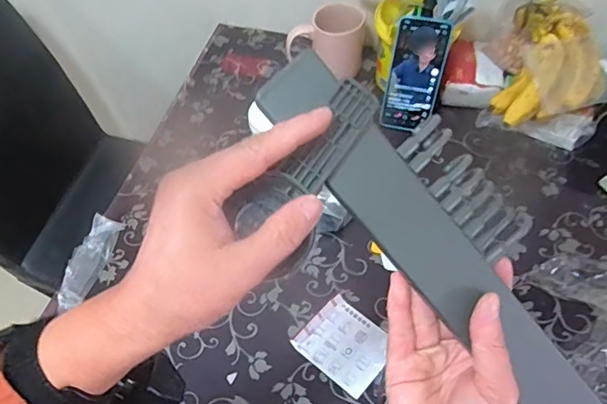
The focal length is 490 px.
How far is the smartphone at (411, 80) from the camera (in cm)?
77.1
